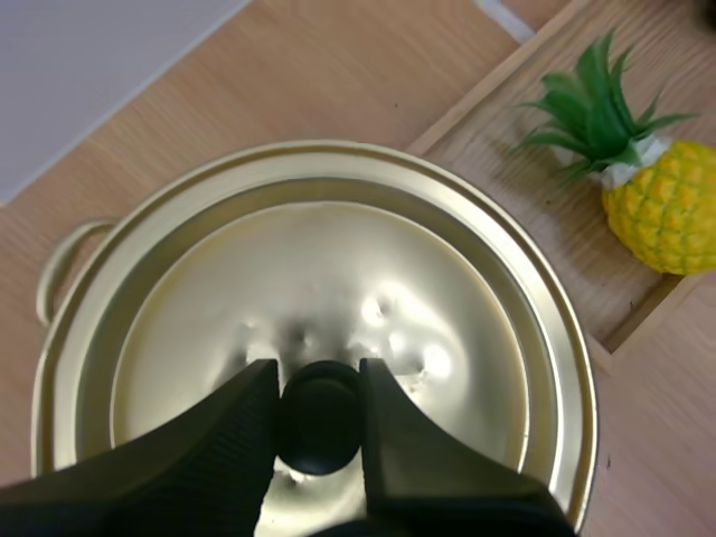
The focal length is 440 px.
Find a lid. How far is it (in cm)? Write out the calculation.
Position in the image: (299, 252)
Edges: (68, 295), (584, 346)
Size in pixels = sqrt((584 - 68)^2 + (346 - 295)^2) = 519 px
True size: about 16.2 cm
Distance from the camera = focal length * true size / size in pixels = 440 * 16.2 / 519 = 13.7 cm
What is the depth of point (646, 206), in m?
0.20
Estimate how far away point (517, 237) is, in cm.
14.0
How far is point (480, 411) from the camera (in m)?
0.15
